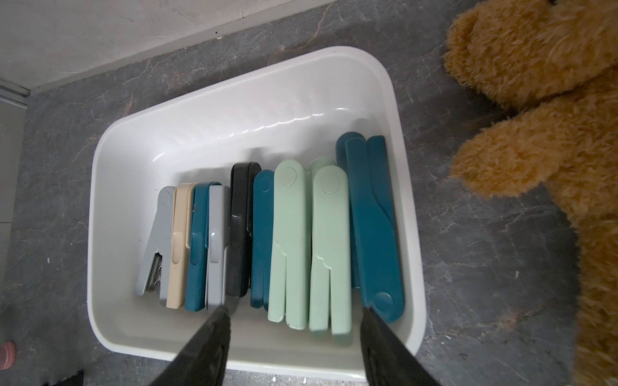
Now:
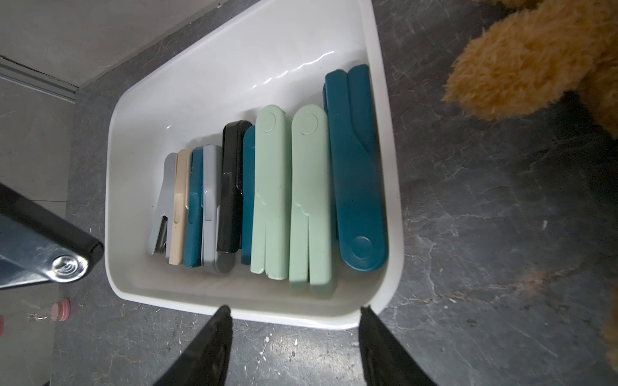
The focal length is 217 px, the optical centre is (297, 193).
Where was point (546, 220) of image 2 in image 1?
[517, 271]
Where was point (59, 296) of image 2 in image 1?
[2, 339]
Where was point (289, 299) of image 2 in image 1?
[310, 348]
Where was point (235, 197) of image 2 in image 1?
[245, 241]
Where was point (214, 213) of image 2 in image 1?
[221, 255]
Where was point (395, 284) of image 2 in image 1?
[420, 337]
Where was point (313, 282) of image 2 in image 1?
[335, 331]
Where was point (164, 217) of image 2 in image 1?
[157, 254]
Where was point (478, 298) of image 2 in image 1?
[468, 334]
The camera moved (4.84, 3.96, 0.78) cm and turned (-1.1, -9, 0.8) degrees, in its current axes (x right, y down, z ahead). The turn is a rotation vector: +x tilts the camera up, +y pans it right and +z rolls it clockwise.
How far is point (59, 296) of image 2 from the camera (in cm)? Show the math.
Same point in image 1: (2, 339)
Lens distortion: small, but non-square pixels can throw off triangulation
Depth: about 50.0 cm
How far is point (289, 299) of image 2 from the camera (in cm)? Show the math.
Same point in image 1: (310, 348)
Lens distortion: small, but non-square pixels can throw off triangulation
Depth: about 17.5 cm
